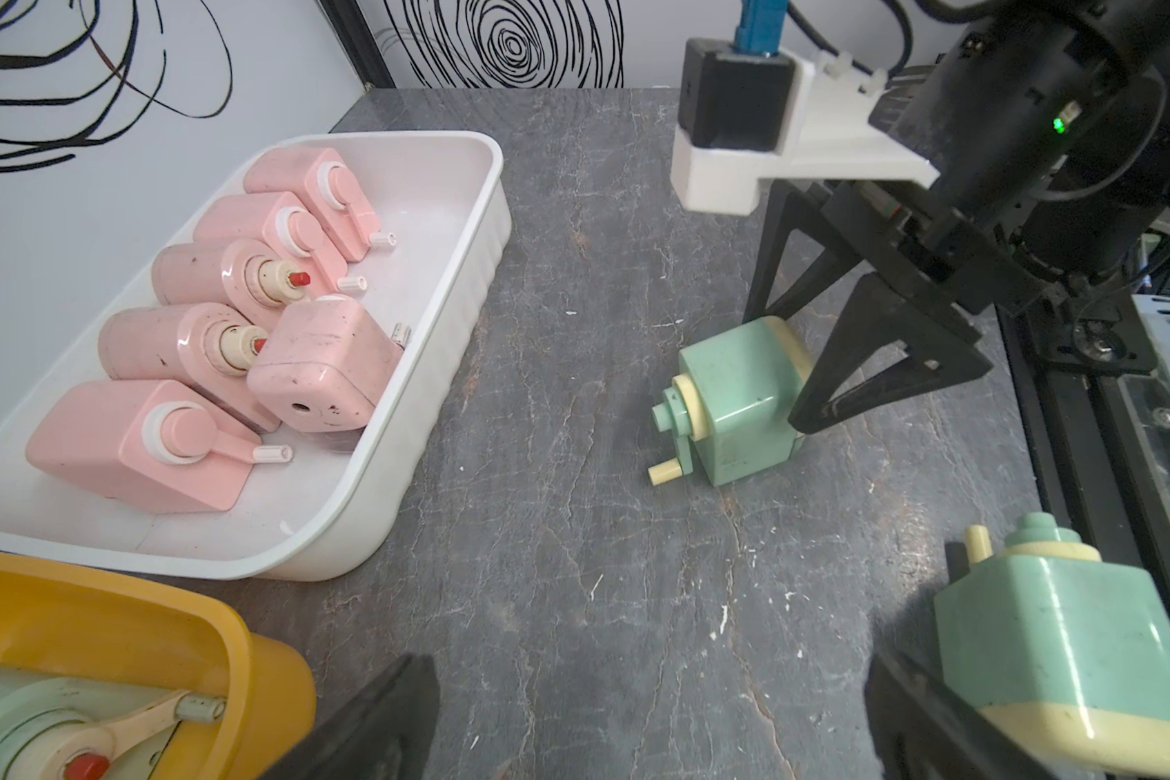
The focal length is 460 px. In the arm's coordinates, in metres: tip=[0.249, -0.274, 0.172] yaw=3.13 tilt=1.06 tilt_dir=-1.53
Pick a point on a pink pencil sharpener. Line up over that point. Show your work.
Pink pencil sharpener: at (139, 441)
Where the gripper would land: (681, 712)
Gap right in the image ≈ -0.293 m
Gap up in the image ≈ 0.121 m
Image right, in the arm's axes = (cos(yaw), sin(yaw)) = (cos(3.13), sin(3.13)) = (-1.000, 0.012)
Image up, in the arm's axes = (-sin(yaw), cos(yaw)) = (-0.012, -1.000)
Move = gap right * image right + gap up * image up = -0.293 * (-1.000, 0.012) + 0.121 * (-0.012, -1.000) = (0.292, -0.125) m
New position = tip + move = (0.249, -0.274) + (0.292, -0.125) = (0.541, -0.399) m
Distance to move = sqrt(0.292^2 + (-0.125)^2) = 0.318 m
Already lined up (within 0.02 m)? 0.318 >= 0.02, so no
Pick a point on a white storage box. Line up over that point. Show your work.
White storage box: at (287, 544)
Where the gripper would land: (681, 712)
Gap right in the image ≈ -0.182 m
Gap up in the image ≈ 0.062 m
Image right, in the arm's axes = (cos(yaw), sin(yaw)) = (cos(3.13), sin(3.13)) = (-1.000, 0.012)
Image up, in the arm's axes = (-sin(yaw), cos(yaw)) = (-0.012, -1.000)
Move = gap right * image right + gap up * image up = -0.182 * (-1.000, 0.012) + 0.062 * (-0.012, -1.000) = (0.181, -0.064) m
New position = tip + move = (0.249, -0.274) + (0.181, -0.064) = (0.430, -0.338) m
Distance to move = sqrt(0.181^2 + (-0.064)^2) = 0.192 m
Already lined up (within 0.02 m)? 0.192 >= 0.02, so no
